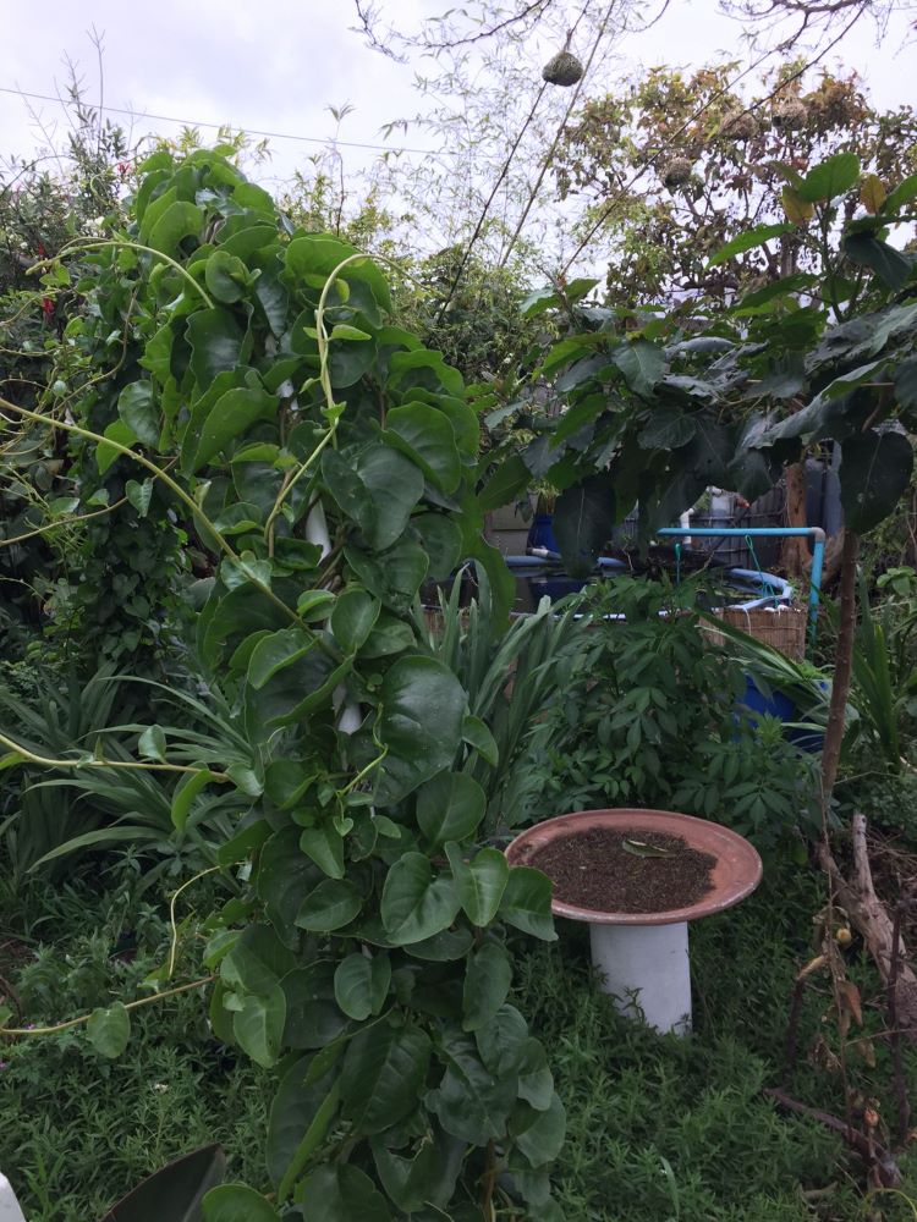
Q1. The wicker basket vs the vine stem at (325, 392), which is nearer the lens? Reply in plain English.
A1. Depth-wise, of the wicker basket and the vine stem at (325, 392), the nearer is the vine stem.

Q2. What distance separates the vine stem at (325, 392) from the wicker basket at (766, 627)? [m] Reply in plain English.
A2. Measured point to point, the vine stem at (325, 392) and the wicker basket at (766, 627) are 2.88 meters apart.

